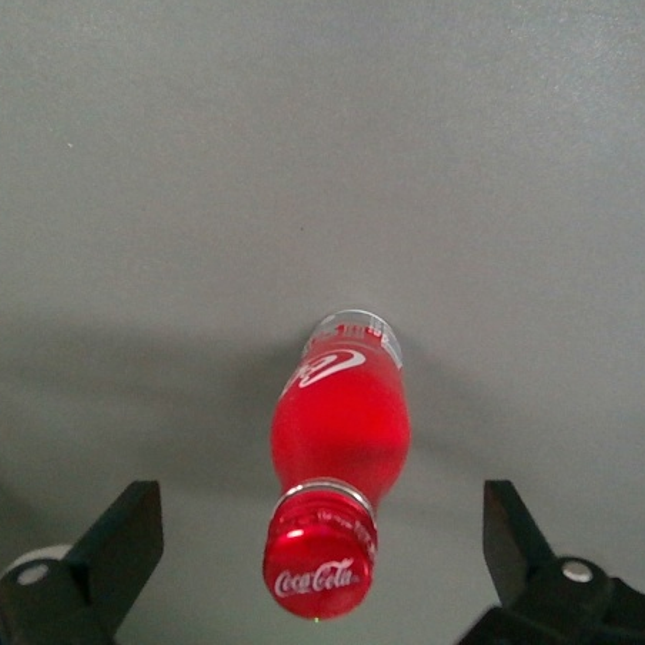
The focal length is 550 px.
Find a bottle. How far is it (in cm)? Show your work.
Pixel: (341, 424)
Edges: (272, 452), (397, 477)
Size in the image = sqrt((397 - 272)^2 + (477 - 452)^2) = 127 px
True size: about 4.2 cm
Distance from the camera = focal length * true size / size in the image = 550 * 4.2 / 127 = 18.2 cm
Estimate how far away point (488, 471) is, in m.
0.320
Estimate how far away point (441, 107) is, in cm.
28.4
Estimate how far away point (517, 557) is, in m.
0.107
